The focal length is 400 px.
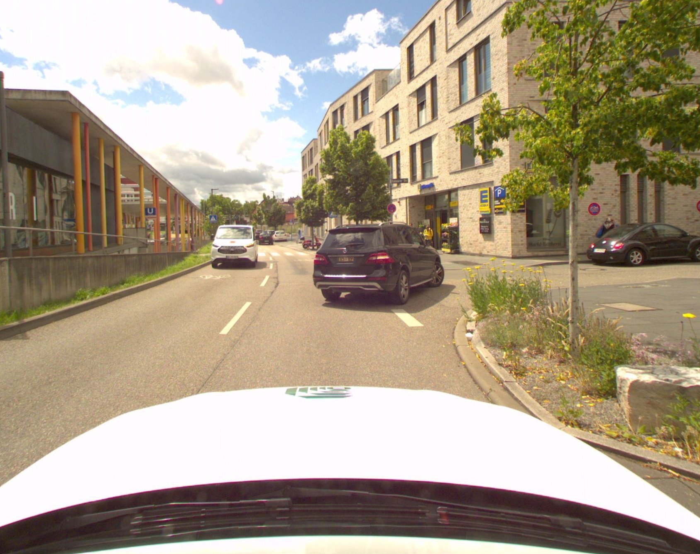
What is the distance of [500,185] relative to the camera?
19.7ft

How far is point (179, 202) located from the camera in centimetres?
5071

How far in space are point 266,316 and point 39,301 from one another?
179 inches

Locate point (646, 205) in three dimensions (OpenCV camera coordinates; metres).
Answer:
(13.19, -3.28, 19.23)

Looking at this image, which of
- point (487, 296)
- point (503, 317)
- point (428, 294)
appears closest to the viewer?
point (503, 317)

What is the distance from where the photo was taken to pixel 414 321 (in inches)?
275

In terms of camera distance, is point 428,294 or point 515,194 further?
point 428,294

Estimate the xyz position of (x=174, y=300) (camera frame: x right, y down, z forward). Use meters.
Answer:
(-4.10, 0.53, 9.11)

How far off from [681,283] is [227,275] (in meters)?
13.0

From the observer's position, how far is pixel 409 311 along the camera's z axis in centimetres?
798

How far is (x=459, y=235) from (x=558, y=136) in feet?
60.8

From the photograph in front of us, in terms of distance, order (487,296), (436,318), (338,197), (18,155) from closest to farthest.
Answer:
(487,296) → (436,318) → (18,155) → (338,197)

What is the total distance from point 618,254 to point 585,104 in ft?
42.0

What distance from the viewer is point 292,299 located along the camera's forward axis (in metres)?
9.48

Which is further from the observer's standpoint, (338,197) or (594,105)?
(338,197)

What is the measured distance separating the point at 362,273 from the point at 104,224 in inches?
655

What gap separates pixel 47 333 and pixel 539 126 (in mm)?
7215

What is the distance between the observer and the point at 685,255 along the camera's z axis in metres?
15.3

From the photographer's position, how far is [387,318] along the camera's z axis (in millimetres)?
7361

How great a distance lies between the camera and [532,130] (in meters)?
4.33

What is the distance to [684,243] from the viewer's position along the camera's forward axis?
50.1ft

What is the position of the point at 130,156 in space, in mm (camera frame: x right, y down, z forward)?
(-13396, -7180, 22716)

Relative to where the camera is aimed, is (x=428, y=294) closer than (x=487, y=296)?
No
